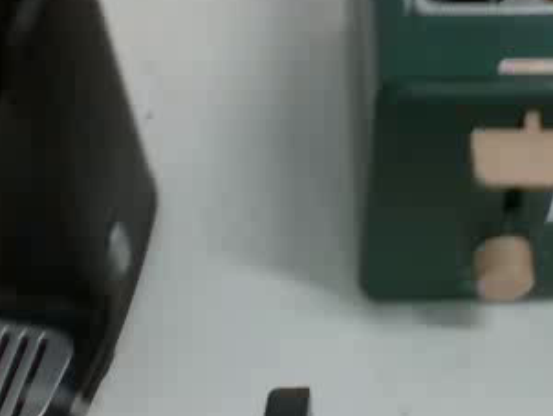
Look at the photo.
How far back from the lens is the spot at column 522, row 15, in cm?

45.4 cm

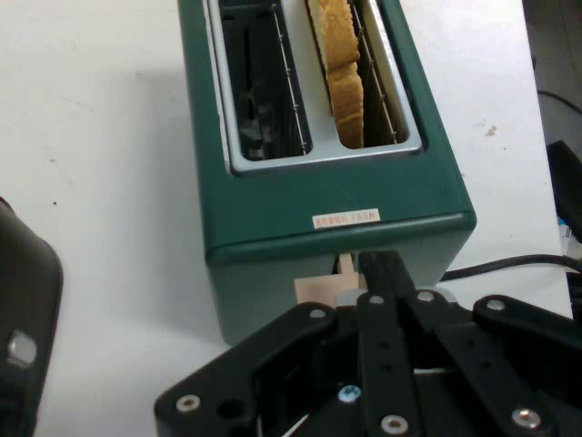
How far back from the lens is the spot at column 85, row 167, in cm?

43.9 cm

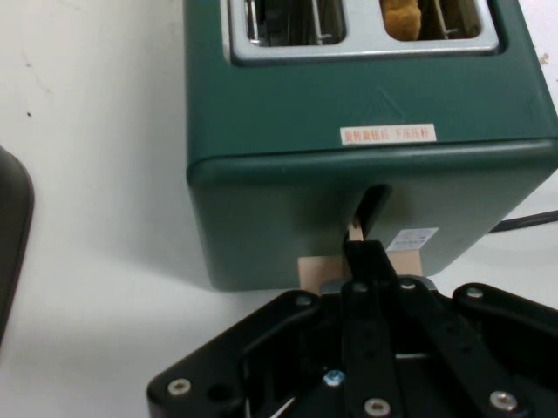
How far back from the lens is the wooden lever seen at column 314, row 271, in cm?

23.1 cm

